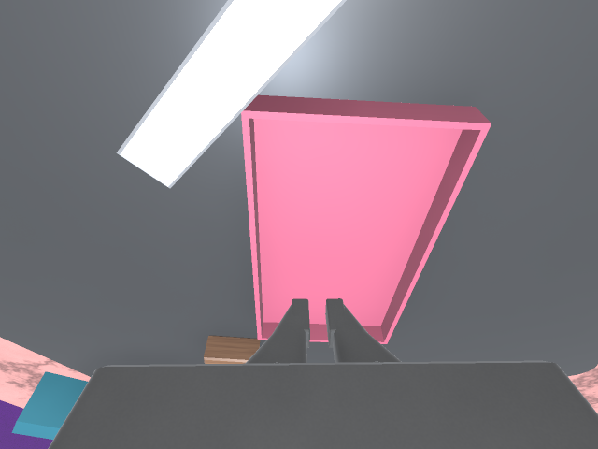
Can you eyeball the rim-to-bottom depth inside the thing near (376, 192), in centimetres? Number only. 1.3
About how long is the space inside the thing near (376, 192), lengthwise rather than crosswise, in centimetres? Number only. 16.0
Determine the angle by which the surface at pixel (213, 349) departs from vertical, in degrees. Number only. 0
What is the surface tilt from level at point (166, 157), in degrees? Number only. 0
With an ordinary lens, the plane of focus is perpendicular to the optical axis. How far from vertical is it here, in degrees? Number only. 48
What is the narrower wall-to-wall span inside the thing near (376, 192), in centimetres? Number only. 8.6
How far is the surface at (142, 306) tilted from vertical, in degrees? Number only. 90
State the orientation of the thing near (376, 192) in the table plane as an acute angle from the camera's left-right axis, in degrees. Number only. 87
